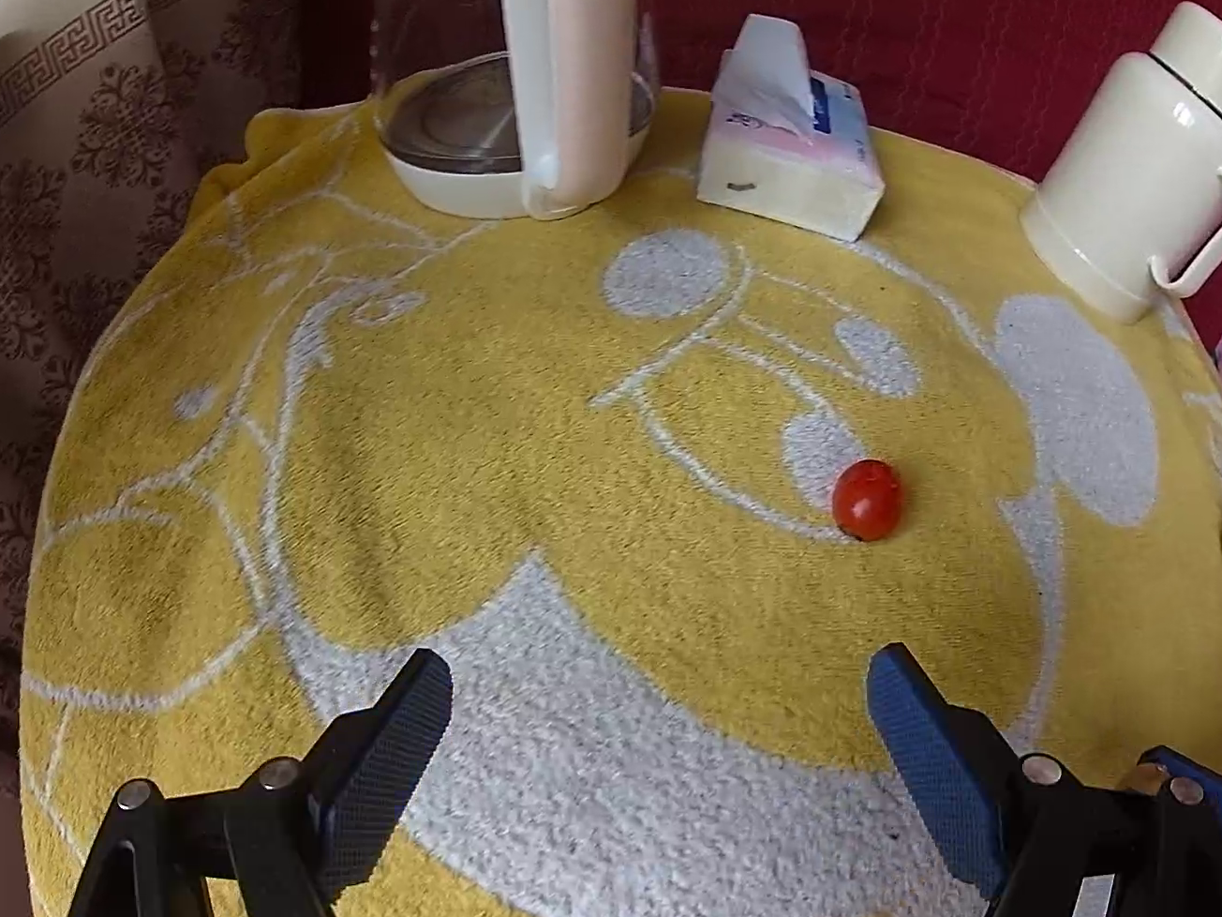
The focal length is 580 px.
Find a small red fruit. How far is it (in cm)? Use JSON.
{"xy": [870, 495], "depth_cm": 18.5}
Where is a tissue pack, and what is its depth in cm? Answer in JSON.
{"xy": [786, 152], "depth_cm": 24.0}
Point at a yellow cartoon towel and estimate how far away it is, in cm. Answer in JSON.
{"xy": [365, 428], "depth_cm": 19.0}
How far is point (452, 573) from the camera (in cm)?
17.6
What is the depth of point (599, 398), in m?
0.209
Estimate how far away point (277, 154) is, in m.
0.231
